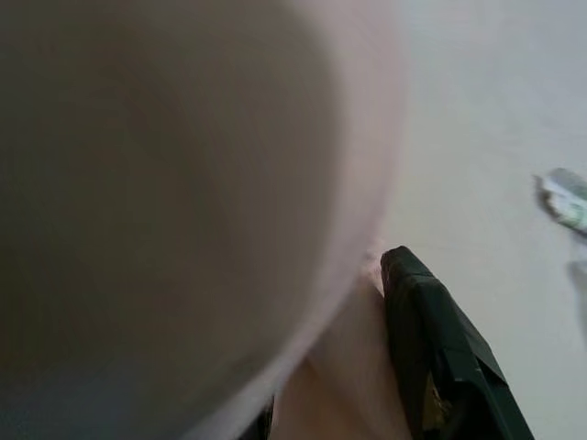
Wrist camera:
(1) Tell me how far into the scene the surface at (x=375, y=346) sits, measured from the camera. (in centimeters) Number only.
Solution: 8.3
(2) What depth does the camera see the surface at (x=540, y=214) at in centimeters? Number only.
Solution: 22.3
(3) Now determine: the surface at (x=376, y=327) or the surface at (x=530, y=210), which is farther from the camera?
Solution: surface at (x=530, y=210)
(4) What's the camera depth reading for the surface at (x=490, y=380) in centimeters? Number only.
Solution: 6.3
(5) If I'm looking through this camera, how far away is the surface at (x=531, y=165) in centimeters? Number only.
Solution: 24.1
(6) Tell me the distance from the camera to the surface at (x=430, y=389). (in centimeters) Number only.
Solution: 6.6
(7) Between the surface at (x=430, y=389) and the surface at (x=531, y=165), how far is it in centimeters? Number only.
Solution: 22.6
